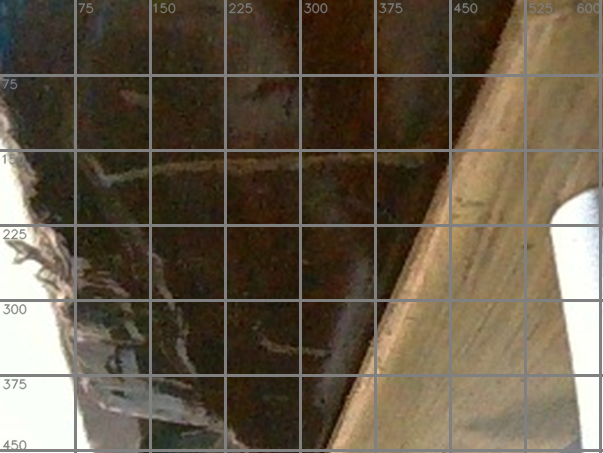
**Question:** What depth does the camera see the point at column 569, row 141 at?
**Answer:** approx. 2.2 inches

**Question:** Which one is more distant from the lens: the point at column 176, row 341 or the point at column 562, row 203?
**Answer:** the point at column 176, row 341

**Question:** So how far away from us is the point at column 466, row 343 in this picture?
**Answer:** approx. 3.1 inches

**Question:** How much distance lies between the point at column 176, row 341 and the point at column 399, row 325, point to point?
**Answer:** approx. 0.9 inches

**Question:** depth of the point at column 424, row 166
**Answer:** approx. 2.5 inches

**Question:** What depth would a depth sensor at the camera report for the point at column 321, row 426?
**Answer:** approx. 4.2 inches

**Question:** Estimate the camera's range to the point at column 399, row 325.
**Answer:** approx. 3.0 inches

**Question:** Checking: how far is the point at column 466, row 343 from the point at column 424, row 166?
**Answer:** approx. 0.9 inches

